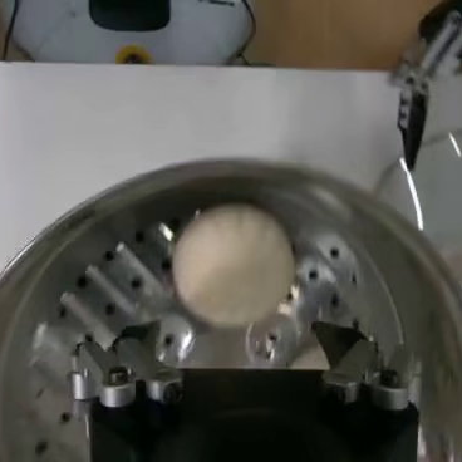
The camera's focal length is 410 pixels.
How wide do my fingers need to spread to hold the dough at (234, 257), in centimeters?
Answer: 8
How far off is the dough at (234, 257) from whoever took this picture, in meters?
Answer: 0.24
